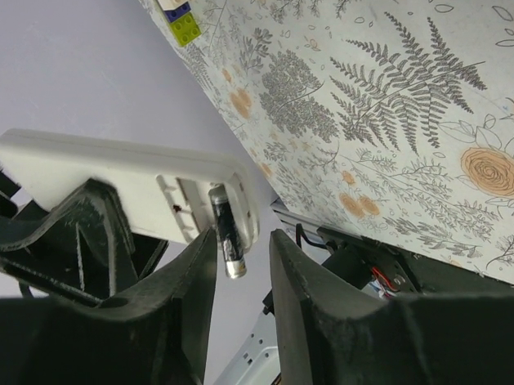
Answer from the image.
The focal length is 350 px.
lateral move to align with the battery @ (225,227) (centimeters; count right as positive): -0.7
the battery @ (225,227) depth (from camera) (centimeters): 14.9
